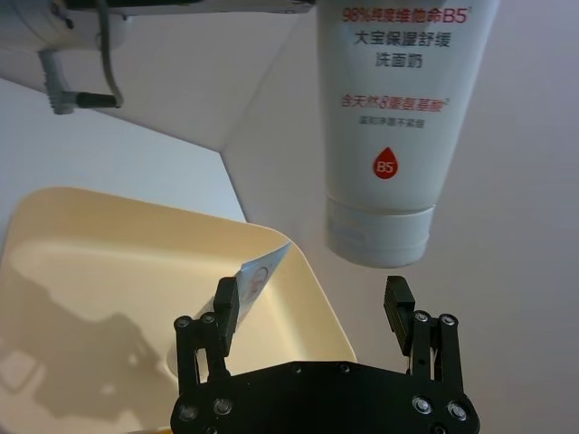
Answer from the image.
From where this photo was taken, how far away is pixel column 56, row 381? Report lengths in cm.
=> approximately 30.3 cm
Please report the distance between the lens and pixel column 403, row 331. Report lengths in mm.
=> approximately 152 mm
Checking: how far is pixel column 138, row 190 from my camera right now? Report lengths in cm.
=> approximately 55.3 cm
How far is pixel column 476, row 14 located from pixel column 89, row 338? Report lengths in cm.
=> approximately 38.9 cm
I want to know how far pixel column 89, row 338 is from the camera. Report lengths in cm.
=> approximately 34.2 cm
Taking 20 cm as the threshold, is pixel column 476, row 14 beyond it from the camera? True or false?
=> false
